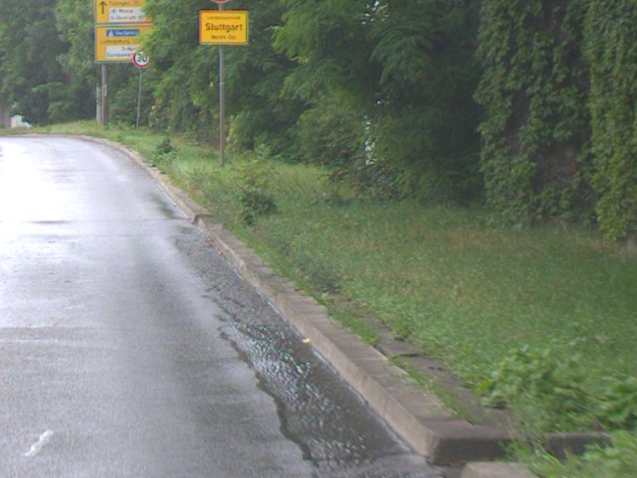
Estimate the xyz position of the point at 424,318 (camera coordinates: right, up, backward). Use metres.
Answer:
(0.64, -0.48, -18.16)

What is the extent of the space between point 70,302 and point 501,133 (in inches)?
527

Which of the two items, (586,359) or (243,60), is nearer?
(586,359)

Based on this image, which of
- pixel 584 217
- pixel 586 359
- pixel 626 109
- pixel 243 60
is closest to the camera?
pixel 586 359

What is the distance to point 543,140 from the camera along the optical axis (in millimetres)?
31693

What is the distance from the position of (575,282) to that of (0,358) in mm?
6000

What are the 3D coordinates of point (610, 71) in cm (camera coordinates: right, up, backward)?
(296, 169, -3052)

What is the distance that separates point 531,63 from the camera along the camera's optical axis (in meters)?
31.7

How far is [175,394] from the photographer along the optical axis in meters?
16.1

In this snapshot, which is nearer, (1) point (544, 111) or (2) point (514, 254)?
(2) point (514, 254)

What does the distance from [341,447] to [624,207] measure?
49.7 feet

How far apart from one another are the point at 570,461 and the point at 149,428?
258 cm

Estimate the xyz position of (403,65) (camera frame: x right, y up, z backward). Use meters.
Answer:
(1.01, 2.03, -35.24)

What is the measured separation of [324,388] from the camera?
1613cm

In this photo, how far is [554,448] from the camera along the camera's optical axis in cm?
1163

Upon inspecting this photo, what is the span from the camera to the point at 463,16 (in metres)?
36.1

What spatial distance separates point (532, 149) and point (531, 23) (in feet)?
4.39

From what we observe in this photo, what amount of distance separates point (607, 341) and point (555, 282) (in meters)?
4.94

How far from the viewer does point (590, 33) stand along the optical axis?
3073 cm

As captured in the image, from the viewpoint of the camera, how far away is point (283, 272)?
24.3 m

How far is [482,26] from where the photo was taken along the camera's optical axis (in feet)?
113

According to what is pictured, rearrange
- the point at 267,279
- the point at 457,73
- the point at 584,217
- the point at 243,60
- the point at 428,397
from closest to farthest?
the point at 428,397
the point at 267,279
the point at 584,217
the point at 457,73
the point at 243,60

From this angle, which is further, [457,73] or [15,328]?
[457,73]
